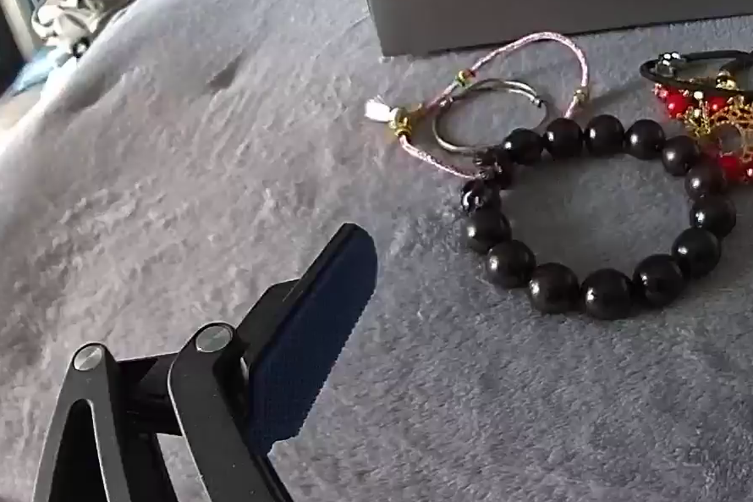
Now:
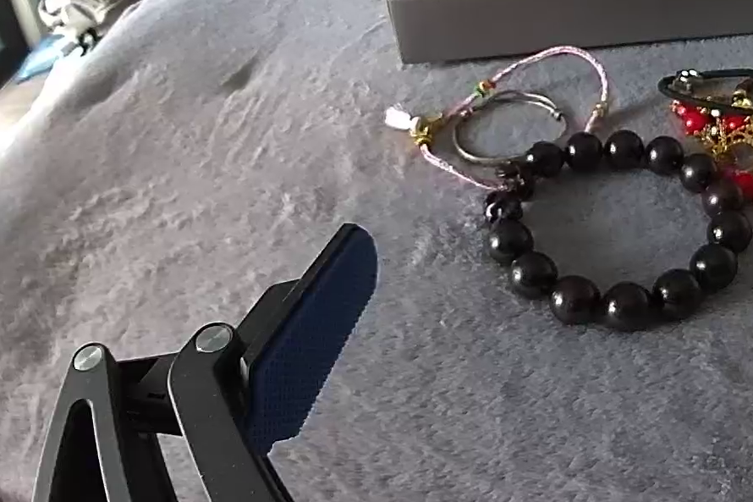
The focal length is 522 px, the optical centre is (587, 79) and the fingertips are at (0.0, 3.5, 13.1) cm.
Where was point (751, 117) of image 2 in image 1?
[735, 98]
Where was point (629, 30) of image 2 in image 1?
[614, 14]
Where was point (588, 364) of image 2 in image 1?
[567, 354]
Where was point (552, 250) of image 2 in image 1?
[531, 238]
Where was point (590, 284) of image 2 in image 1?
[568, 271]
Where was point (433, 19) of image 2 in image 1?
[414, 11]
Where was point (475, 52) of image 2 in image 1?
[458, 42]
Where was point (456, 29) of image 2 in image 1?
[437, 19]
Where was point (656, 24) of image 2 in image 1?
[640, 8]
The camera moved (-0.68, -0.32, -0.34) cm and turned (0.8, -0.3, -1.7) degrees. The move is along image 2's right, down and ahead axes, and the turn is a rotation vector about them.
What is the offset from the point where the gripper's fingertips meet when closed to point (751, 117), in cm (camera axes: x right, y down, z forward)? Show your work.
In image 1: (735, 98)
Lens distortion: too large to triangulate
Estimated depth: about 19.7 cm
Right of the camera: about 6.4 cm
Down from the camera: about 1.5 cm
Offset = (right, down, depth) - fingertips = (6.4, 1.5, 19.7) - (0.0, 3.5, 13.1) = (6.4, -2.0, 6.6) cm
Would the fingertips close on that exact spot? no
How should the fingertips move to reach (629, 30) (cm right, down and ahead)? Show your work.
In image 1: (614, 14)
Lens distortion: too large to triangulate
Estimated depth: about 25.5 cm
Right of the camera = (x - centre x) * depth / focal length = (629 - 587) * 25.5 / 522 = 2.1 cm
Down from the camera = (y - centre y) * depth / focal length = (30 - 79) * 25.5 / 522 = -2.4 cm
Offset = (right, down, depth) - fingertips = (2.1, -2.4, 25.5) - (0.0, 3.5, 13.1) = (2.1, -5.9, 12.4) cm
Would the fingertips close on that exact spot? no
